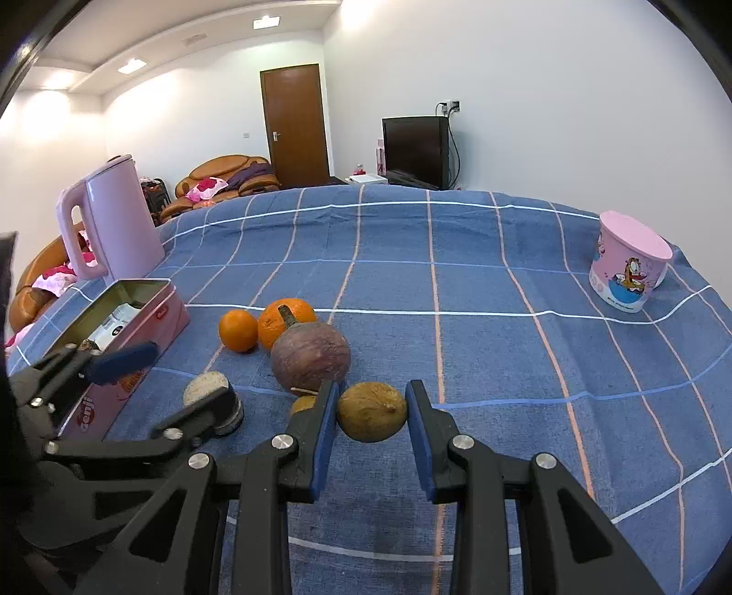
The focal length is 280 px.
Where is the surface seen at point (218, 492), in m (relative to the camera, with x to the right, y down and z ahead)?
(-0.043, 0.051, 0.060)

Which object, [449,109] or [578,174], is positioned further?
[449,109]

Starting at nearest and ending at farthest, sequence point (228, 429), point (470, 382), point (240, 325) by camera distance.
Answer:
1. point (228, 429)
2. point (470, 382)
3. point (240, 325)

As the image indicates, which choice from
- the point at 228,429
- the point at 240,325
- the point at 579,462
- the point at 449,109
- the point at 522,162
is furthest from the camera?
the point at 449,109

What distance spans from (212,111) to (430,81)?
10.839ft

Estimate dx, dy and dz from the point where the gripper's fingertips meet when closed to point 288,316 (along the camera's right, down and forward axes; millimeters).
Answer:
(-54, -35, 50)

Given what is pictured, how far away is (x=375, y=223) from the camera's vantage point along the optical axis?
34.0cm

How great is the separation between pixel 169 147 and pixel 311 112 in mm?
2196

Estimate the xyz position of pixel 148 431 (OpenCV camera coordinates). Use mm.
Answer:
(-164, 86, 147)

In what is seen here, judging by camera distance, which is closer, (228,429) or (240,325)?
(228,429)

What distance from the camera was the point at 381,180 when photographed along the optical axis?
6.428ft

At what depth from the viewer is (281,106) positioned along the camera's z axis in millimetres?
3135

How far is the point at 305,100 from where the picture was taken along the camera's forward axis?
3.214 meters

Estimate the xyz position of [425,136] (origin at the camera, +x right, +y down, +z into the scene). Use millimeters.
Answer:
(330, -1044, 1385)

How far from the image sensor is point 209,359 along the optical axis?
0.206 meters

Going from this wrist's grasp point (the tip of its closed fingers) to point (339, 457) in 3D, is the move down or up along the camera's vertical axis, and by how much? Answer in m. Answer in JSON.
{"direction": "down", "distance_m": 0.042}

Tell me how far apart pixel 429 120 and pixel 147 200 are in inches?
139.69

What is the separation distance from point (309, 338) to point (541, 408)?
0.496 ft

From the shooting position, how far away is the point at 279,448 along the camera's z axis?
0.238 ft

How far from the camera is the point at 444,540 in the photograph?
9.9cm

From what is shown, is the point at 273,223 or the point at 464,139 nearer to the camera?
the point at 273,223

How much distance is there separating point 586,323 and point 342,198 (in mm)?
327

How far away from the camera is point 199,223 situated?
15.84 inches

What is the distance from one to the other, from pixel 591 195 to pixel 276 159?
408.1 centimetres

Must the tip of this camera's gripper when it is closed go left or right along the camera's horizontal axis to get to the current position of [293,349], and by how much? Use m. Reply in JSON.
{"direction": "left", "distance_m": 0.043}

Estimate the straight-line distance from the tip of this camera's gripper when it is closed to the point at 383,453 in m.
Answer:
0.042

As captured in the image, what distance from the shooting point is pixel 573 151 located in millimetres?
712
